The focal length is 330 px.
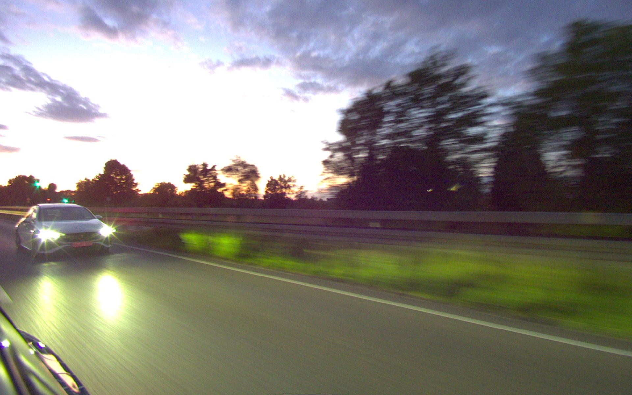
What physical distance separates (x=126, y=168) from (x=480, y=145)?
77.5 meters

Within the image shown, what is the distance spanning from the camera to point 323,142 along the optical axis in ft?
82.5

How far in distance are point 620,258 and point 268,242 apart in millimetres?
7351

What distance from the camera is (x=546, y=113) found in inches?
657

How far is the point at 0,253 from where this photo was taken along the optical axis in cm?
995

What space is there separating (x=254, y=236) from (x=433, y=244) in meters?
4.79

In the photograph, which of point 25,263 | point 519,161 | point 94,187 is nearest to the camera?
point 25,263

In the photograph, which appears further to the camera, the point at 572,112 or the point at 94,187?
the point at 94,187

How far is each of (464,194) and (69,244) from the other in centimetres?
1938

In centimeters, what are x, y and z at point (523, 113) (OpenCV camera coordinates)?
(1010, -384, 1562)

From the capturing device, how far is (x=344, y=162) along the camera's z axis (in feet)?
80.3

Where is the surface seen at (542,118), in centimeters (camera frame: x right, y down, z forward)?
(1237, -402, 1753)

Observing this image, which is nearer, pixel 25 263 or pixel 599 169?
pixel 25 263

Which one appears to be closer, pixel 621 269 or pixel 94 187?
pixel 621 269

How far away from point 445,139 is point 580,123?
609 cm

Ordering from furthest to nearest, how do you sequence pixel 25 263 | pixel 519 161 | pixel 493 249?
pixel 519 161 → pixel 25 263 → pixel 493 249

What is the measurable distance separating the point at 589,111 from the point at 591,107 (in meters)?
2.17

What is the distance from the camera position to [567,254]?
498 centimetres

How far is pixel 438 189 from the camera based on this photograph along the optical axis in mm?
20505

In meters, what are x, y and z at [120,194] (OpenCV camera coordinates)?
(-41.06, -0.36, 70.94)

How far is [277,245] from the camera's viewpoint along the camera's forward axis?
9.62 meters

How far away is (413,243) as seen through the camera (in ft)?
22.2

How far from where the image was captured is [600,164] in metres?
17.6
